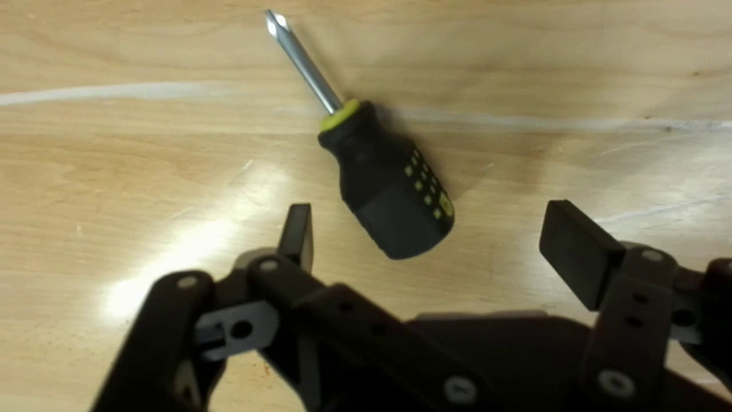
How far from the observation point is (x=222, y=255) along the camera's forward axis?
0.747 feet

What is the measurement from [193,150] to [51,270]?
0.491 ft

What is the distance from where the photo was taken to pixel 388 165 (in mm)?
160

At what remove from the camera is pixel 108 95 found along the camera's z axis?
19.5 centimetres

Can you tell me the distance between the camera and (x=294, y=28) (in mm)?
163

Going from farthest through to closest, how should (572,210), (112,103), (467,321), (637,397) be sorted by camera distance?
(112,103) > (572,210) > (467,321) > (637,397)

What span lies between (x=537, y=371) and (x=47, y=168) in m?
0.256

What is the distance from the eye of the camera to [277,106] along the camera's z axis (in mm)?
180

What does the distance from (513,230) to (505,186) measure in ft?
0.070

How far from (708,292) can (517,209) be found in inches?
3.07

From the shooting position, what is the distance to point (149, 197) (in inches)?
8.63

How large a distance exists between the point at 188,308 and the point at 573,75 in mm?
145

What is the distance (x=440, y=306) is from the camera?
21.2cm

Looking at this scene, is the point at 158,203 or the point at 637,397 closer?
the point at 637,397

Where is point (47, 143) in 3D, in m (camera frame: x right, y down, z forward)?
(-0.165, -0.033, 0.217)

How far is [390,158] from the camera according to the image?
161mm

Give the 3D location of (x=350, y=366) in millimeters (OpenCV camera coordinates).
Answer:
(-3, 31, 82)

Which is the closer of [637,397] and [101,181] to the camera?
[637,397]

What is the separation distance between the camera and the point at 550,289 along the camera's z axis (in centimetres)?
19.4

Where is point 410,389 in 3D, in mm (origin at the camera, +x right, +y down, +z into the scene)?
(7, 30, 68)

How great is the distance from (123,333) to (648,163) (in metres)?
0.312

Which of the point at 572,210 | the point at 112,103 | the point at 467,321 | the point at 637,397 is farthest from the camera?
the point at 112,103

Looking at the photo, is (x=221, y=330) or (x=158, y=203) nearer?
(x=221, y=330)
